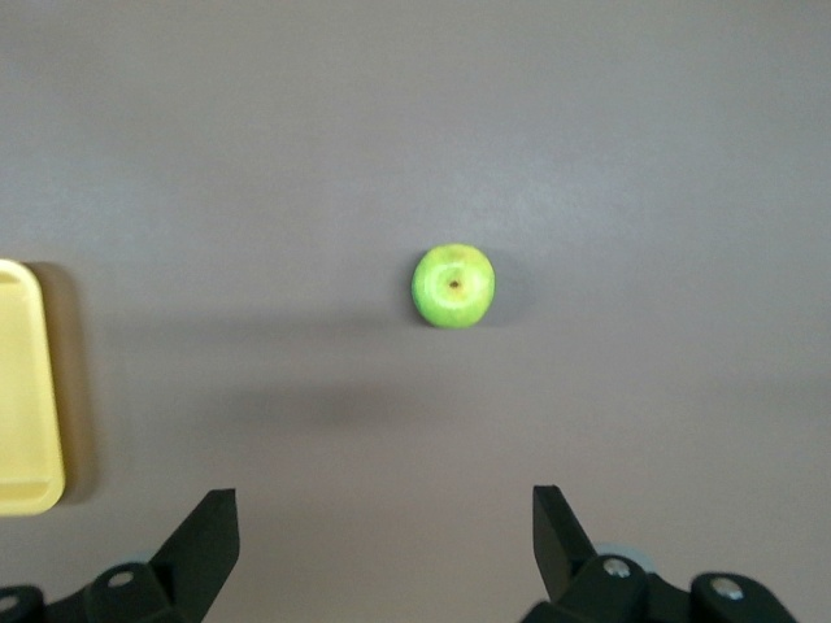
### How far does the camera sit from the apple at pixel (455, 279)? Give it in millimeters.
442

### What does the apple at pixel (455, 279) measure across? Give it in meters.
0.072

